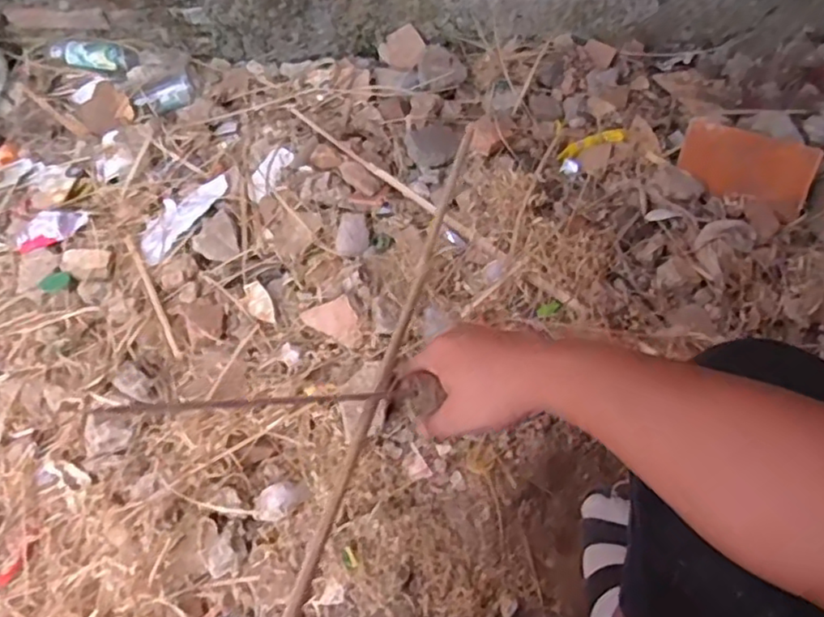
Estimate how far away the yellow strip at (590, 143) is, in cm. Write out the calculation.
Endpoints: (558, 154), (626, 132)
Actual span ≈ 12.5 cm
Span in pixels = sqrt((626 - 558)^2 + (154 - 132)^2) = 71 px
Focal length ≈ 630 px
Distance from the camera = focal length * actual span / span in pixels = 630 * 12.5 / 71 = 110.9 cm
